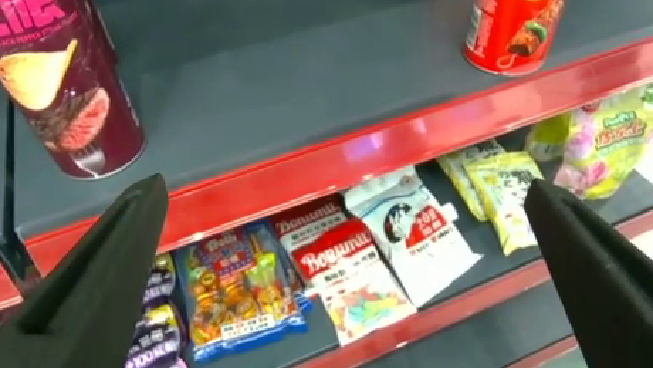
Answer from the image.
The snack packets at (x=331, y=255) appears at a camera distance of 0.707m.
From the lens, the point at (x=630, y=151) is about 0.781m away.
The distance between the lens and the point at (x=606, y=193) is 0.828m.
